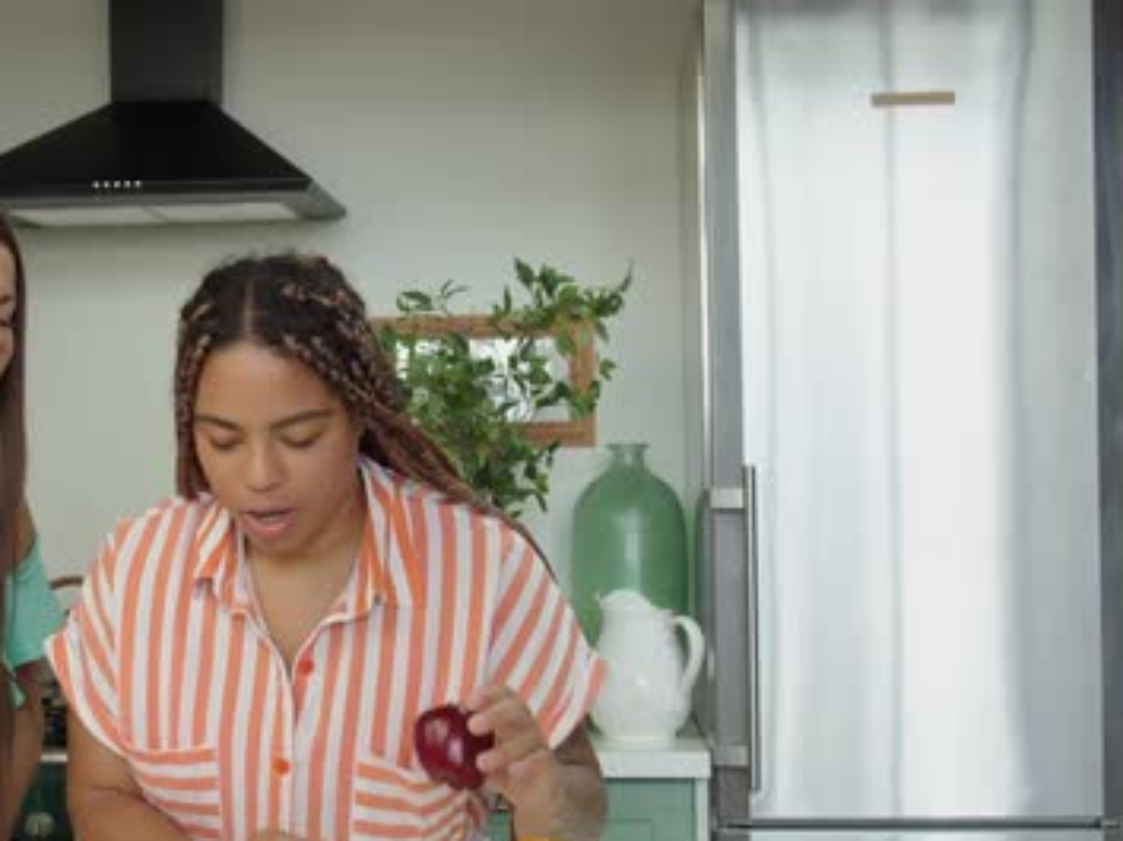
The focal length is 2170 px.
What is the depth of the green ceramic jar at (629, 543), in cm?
395.3
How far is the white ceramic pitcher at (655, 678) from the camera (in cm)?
360.9
